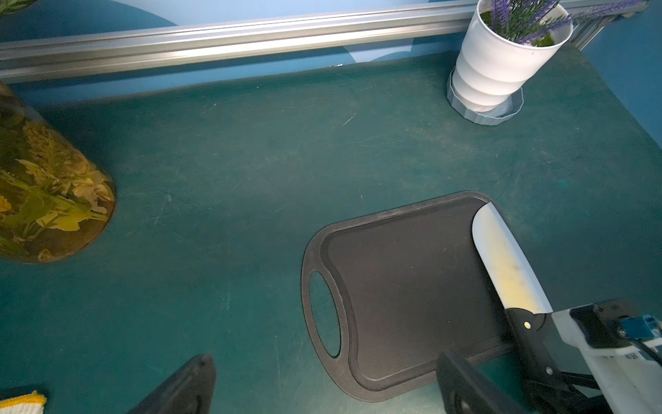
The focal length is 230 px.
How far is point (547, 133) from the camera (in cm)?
39.6
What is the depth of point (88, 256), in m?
0.287
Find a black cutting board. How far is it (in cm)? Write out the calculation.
Pixel: (398, 263)
Edges: (306, 324), (489, 279)
Span in the image = sqrt((489 - 306)^2 + (324 - 279)^2) = 188 px
Physical span ≈ 24.6 cm
Depth = focal length * physical span / span in the image = 230 * 24.6 / 188 = 30.1 cm
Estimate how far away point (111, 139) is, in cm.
34.3
